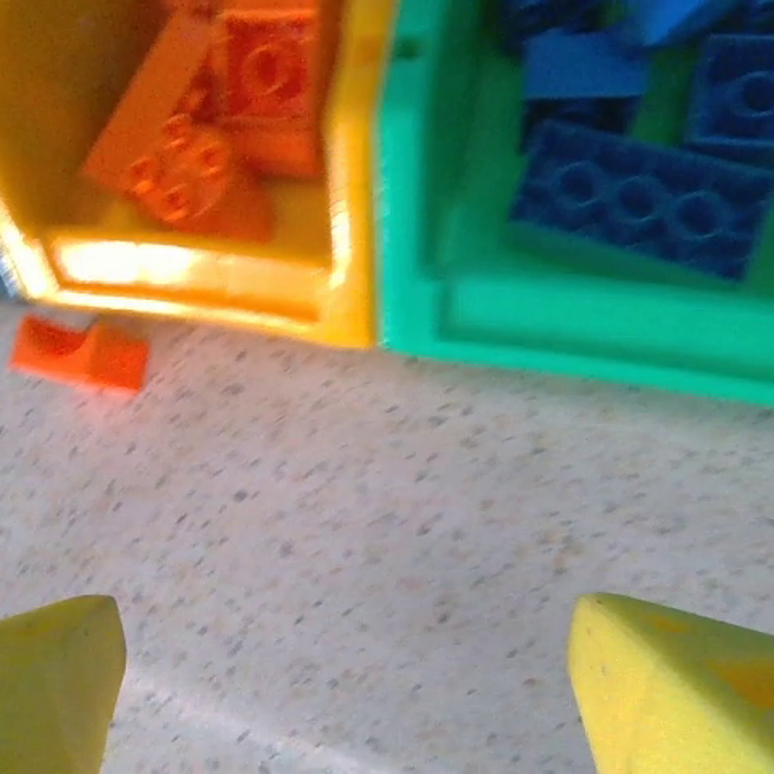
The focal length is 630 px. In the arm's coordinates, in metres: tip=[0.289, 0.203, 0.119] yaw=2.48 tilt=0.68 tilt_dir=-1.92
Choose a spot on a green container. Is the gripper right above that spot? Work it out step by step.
Green container: pixel (470, 294)
Where the gripper would land: (427, 565)
Gap right in the picture ≈ 0.019 m
Gap up in the picture ≈ 0.070 m
Picture right, in the arm's axes = (cos(yaw), sin(yaw)) = (cos(2.48), sin(2.48)) = (-0.789, 0.614)
Picture up, in the arm's axes = (-sin(yaw), cos(yaw)) = (-0.614, -0.789)
Move = gap right · picture right + gap up · picture up = 0.019 · (-0.789, 0.614) + 0.070 · (-0.614, -0.789) = (-0.058, -0.044) m
Target = tip + move = (0.289, 0.203) + (-0.058, -0.044) = (0.231, 0.159) m
Distance to move = √((-0.058)² + (-0.044)²) = 0.073 m
Lined up (within 0.02 m)? 0.073 ≥ 0.02, so no
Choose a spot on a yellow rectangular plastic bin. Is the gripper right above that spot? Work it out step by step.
Yellow rectangular plastic bin: pixel (33, 76)
Where the gripper would land: (427, 565)
Gap right in the picture ≈ -0.103 m
Gap up in the picture ≈ 0.143 m
Picture right, in the arm's axes = (cos(yaw), sin(yaw)) = (cos(2.48), sin(2.48)) = (-0.789, 0.614)
Picture up, in the arm's axes = (-sin(yaw), cos(yaw)) = (-0.614, -0.789)
Move = gap right · picture right + gap up · picture up = -0.103 · (-0.789, 0.614) + 0.143 · (-0.614, -0.789) = (-0.007, -0.176) m
Target = tip + move = (0.289, 0.203) + (-0.007, -0.176) = (0.282, 0.027) m
Distance to move = √((-0.007)² + (-0.176)²) = 0.176 m
Lined up (within 0.02 m)? 0.176 ≥ 0.02, so no
